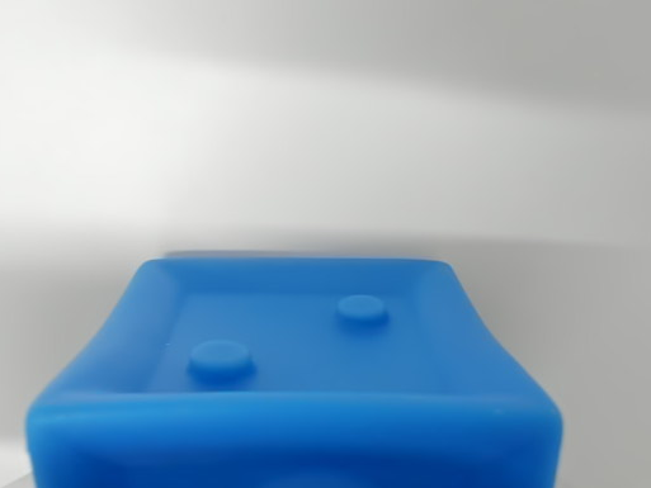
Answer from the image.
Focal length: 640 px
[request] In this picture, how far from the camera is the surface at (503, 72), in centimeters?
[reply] 10.7cm
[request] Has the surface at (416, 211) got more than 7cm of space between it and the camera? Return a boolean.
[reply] true
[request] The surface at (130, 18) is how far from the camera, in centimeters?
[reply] 10.4cm
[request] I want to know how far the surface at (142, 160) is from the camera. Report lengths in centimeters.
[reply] 11.0cm
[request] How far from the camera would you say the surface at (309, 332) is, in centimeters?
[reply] 8.5cm
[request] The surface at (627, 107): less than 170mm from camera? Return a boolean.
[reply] true
